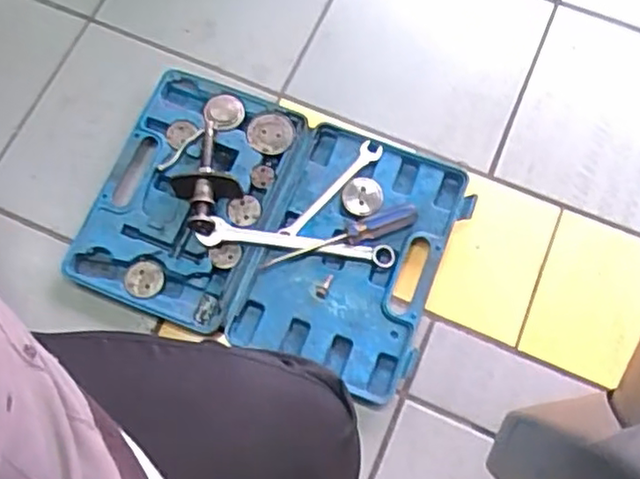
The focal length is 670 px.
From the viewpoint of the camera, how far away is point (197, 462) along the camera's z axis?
1.019 feet

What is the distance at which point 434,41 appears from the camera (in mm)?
1060

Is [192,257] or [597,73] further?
[597,73]

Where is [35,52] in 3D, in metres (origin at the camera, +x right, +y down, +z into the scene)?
(-0.441, -0.291, 1.018)

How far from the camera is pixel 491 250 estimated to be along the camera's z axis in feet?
2.876

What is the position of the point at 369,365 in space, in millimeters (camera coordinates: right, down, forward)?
(58, 150, 809)

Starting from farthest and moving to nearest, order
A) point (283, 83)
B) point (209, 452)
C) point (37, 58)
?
1. point (37, 58)
2. point (283, 83)
3. point (209, 452)

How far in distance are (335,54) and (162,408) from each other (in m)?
0.723

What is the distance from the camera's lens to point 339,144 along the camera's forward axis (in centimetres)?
88.6

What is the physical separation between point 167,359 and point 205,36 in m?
0.708

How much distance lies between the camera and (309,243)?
0.830 m

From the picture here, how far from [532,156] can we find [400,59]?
27.2cm

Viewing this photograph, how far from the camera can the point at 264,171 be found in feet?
2.850

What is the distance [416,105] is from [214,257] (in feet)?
1.385

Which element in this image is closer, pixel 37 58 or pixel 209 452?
pixel 209 452

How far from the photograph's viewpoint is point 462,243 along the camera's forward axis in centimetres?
87.2

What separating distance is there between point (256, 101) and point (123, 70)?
0.207m

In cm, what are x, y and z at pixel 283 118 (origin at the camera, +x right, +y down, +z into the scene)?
(-4.8, -16.0, 88.1)

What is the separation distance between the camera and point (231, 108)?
0.900 metres

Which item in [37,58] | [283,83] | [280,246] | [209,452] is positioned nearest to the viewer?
[209,452]

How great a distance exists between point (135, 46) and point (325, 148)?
0.351m

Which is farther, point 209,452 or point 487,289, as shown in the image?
point 487,289

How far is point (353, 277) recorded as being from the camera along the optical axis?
83.0 cm
